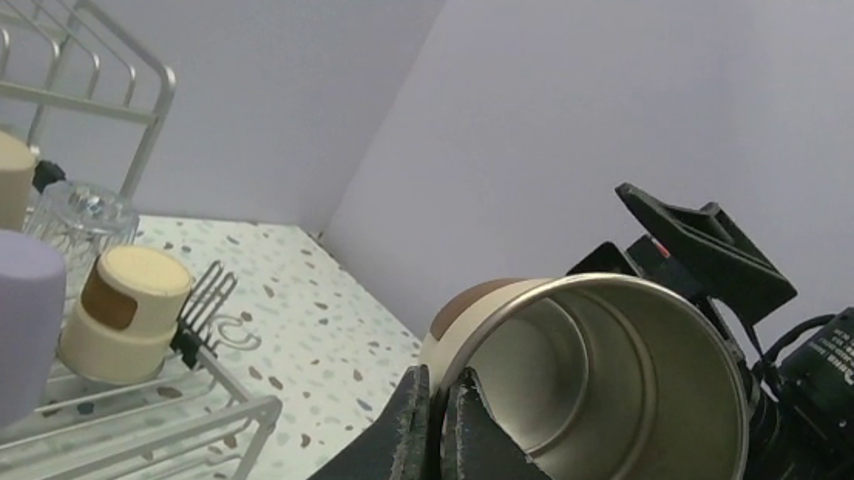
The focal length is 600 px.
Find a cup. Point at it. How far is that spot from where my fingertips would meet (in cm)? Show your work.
Where the fingertips would meet: at (447, 380), depth: about 14.8 cm
Cup: at (19, 272), depth: about 33.6 cm
Forward = object depth - fingertip depth = 33.6 - 14.8 = 18.8 cm
Right of the fingertips: about -25.3 cm
Down from the fingertips: about -2.9 cm
Total distance = sqrt(forward^2 + right^2 + down^2) = sqrt(18.8^2 + (-25.3)^2 + (-2.9)^2) = 31.7 cm
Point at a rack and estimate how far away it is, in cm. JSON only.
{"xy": [77, 36], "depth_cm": 57.8}
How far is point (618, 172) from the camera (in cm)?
79.7
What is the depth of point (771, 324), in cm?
70.7
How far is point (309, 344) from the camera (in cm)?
71.6
